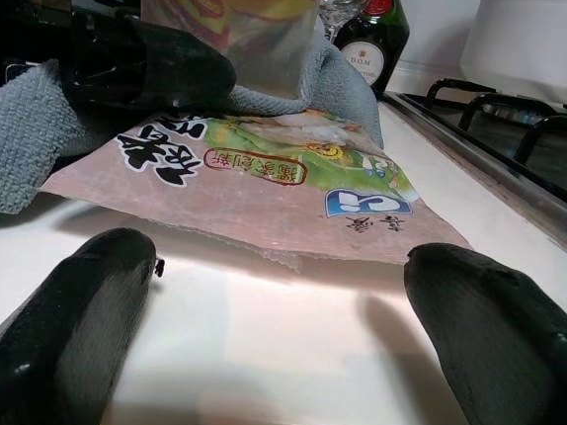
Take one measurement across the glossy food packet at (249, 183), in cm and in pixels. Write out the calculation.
Actual size ~ 13.0 cm
Edge pixels: (53, 175), (416, 191)
Size in pixels = sqrt((416 - 53)**2 + (191 - 175)**2) = 363 px
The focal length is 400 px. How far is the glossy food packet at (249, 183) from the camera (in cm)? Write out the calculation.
Depth = focal length * actual size / size in pixels = 400 * 13.0 / 363 = 14.3 cm
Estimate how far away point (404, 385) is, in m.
0.091
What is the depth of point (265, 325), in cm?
10.4
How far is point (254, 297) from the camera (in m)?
0.112
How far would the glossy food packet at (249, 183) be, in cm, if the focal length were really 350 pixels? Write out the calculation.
Depth = focal length * actual size / size in pixels = 350 * 13.0 / 363 = 12.5 cm
